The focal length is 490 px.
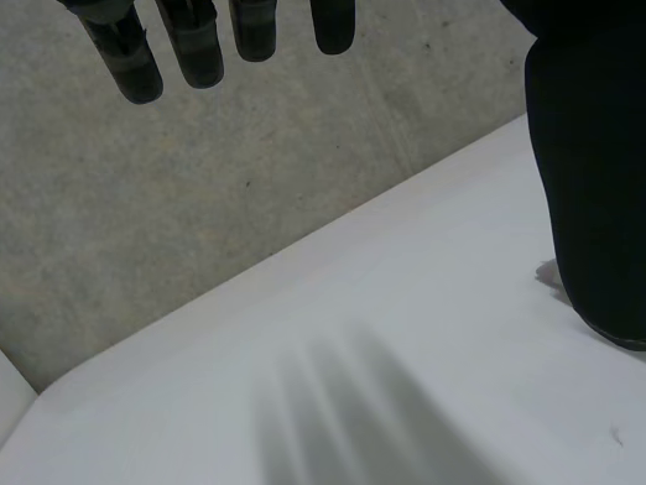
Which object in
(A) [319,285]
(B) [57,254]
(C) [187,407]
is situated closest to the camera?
(C) [187,407]

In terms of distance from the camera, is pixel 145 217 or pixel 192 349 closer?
pixel 192 349

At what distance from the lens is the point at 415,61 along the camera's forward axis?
2.166ft

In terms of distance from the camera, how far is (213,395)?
37.5 cm

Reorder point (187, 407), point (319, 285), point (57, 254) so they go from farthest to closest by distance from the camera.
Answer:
1. point (57, 254)
2. point (319, 285)
3. point (187, 407)

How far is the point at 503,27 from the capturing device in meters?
0.68

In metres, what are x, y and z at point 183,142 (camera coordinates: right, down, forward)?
(-0.174, -0.125, 0.617)

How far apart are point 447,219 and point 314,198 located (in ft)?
0.78

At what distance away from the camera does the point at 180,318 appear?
1.994ft

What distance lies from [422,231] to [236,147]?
0.28 m

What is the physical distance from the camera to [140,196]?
61.9cm

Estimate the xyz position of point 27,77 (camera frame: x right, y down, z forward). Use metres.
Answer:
(-0.335, -0.188, 0.567)

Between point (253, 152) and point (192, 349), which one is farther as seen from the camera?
point (253, 152)

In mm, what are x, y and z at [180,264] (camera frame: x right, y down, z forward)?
(-186, 28, 646)

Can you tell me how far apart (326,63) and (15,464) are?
21.53 inches

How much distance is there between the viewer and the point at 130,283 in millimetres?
637

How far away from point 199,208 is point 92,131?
153mm

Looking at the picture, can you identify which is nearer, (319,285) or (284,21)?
(319,285)

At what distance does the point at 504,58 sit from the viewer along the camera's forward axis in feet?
2.25

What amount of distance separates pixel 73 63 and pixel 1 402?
0.39 meters

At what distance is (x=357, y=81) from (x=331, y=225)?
7.80 inches

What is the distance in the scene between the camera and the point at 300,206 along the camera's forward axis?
2.182ft

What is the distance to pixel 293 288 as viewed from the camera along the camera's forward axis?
1.672ft
